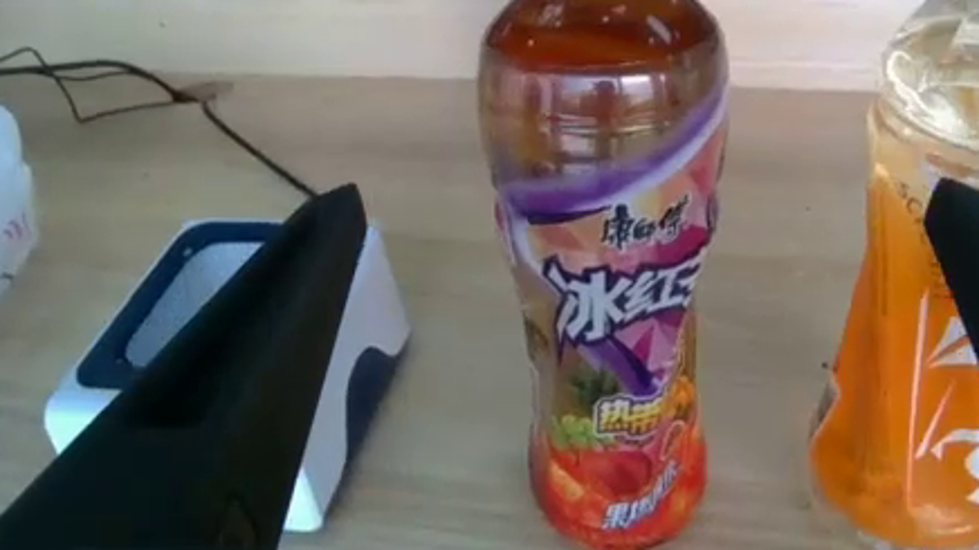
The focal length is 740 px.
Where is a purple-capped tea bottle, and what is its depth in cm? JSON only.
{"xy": [605, 214], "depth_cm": 16.5}
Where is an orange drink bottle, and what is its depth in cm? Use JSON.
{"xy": [906, 371], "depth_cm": 20.2}
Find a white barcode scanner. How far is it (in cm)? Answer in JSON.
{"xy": [369, 322], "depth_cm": 29.5}
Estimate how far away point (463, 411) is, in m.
0.305
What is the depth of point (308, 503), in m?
0.253
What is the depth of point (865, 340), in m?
0.213
